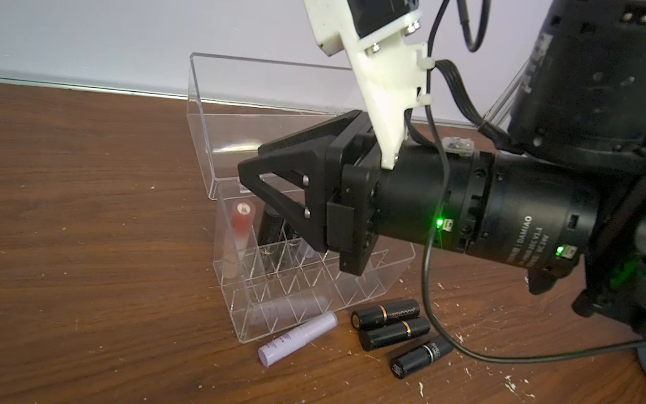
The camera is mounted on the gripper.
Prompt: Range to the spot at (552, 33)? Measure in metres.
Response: around 0.135 metres

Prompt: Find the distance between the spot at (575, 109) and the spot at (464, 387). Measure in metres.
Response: around 0.294 metres

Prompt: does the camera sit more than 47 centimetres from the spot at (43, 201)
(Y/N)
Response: N

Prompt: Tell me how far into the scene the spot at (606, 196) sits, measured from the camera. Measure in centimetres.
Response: around 15.2 centimetres

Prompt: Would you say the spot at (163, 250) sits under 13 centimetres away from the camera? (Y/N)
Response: N

